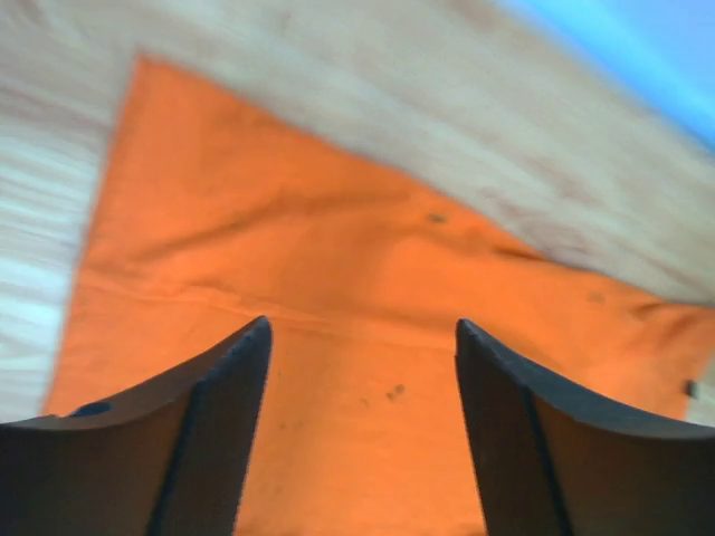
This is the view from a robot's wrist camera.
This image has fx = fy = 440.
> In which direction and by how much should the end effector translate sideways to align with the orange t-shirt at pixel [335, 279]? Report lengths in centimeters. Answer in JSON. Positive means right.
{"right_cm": -2.1}
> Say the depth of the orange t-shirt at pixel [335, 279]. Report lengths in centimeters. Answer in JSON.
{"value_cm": 31.9}
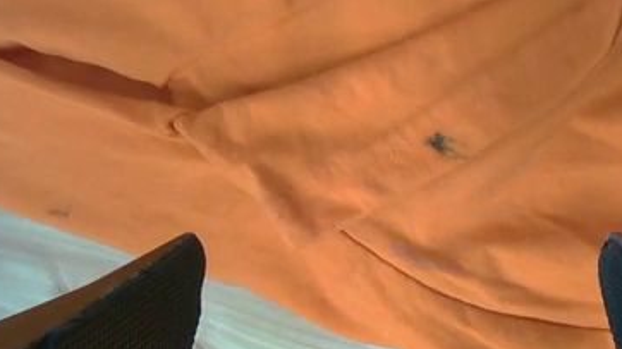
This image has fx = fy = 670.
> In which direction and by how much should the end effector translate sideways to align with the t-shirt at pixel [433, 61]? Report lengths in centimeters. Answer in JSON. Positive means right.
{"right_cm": 0.8}
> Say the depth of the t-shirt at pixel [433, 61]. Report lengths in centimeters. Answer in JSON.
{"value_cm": 19.6}
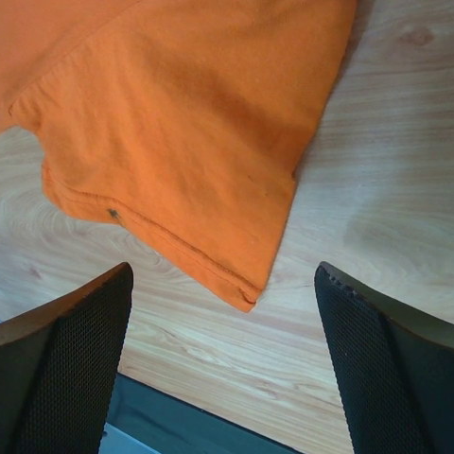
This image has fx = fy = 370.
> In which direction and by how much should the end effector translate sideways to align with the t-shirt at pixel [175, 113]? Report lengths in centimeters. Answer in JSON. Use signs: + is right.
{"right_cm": -2.4}
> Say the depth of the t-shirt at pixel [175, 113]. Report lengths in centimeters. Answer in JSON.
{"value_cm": 17.3}
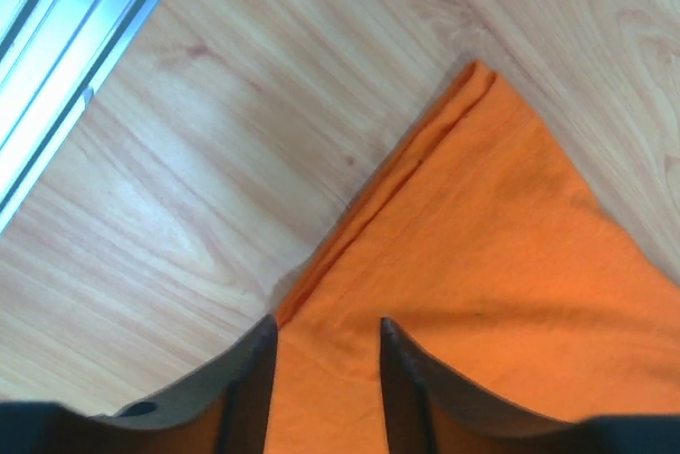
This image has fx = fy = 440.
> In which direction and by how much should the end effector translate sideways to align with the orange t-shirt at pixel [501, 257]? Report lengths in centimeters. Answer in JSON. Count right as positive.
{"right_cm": 7.9}
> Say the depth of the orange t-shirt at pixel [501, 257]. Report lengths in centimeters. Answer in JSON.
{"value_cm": 19.9}
